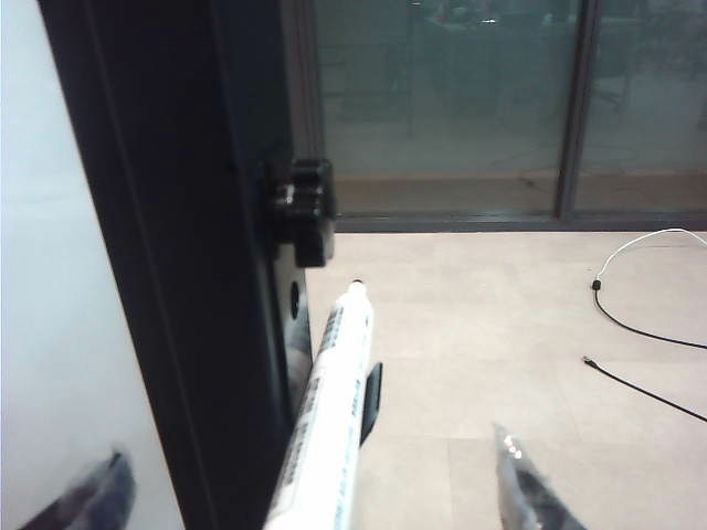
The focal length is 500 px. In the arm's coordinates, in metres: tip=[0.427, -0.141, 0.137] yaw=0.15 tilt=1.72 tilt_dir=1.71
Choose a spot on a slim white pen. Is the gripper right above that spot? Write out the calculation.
Slim white pen: pixel (326, 425)
Going straight down, the gripper lands at: (313, 471)
Offset right in the picture ~ 0.001 m
Offset up in the picture ~ 0.013 m
Picture right, in the arm's axes = (cos(yaw), sin(yaw)) = (cos(0.15), sin(0.15)) = (0.989, 0.149)
Picture up, in the arm's axes = (-sin(yaw), cos(yaw)) = (-0.149, 0.989)
Move = offset right * picture right + offset up * picture up = 0.001 * (0.989, 0.149) + 0.013 * (-0.149, 0.989) = (-0.001, 0.013) m
New position = tip + move = (0.427, -0.141) + (-0.001, 0.013) = (0.426, -0.128) m
Distance to move = sqrt((-0.001)**2 + 0.013**2) = 0.013 m
Lined up (within 0.02 m)? 0.013 < 0.02, so yes
